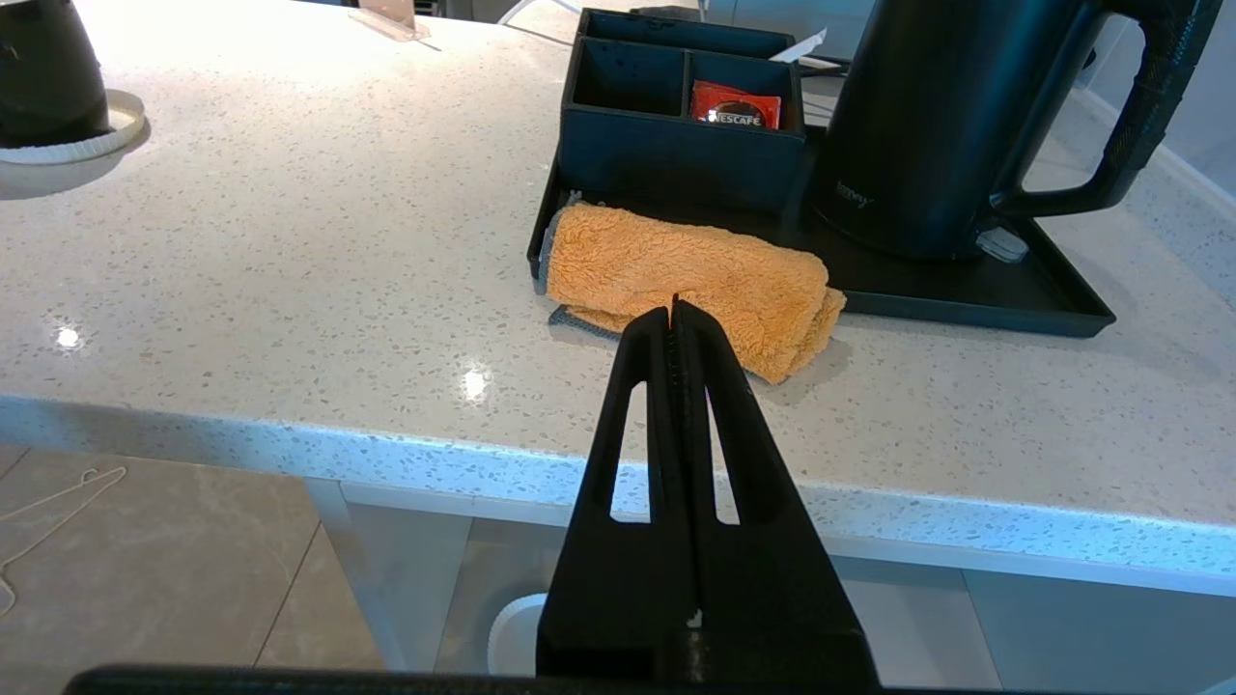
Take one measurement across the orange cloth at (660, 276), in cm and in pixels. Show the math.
Real size ≈ 15.2 cm
Opposite edges: (552, 241), (831, 331)
Apparent size = √((831 - 552)² + (331 - 241)²) = 293 px
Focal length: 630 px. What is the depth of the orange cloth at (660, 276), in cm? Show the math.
Depth = focal length · real size / apparent size = 630 · 15.2 / 293 = 32.7 cm
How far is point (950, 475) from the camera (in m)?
0.296
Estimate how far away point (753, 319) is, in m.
0.314
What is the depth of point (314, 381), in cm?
29.7
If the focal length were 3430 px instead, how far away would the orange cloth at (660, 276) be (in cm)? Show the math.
Depth = focal length · real size / apparent size = 3430 · 15.2 / 293 = 177.9 cm
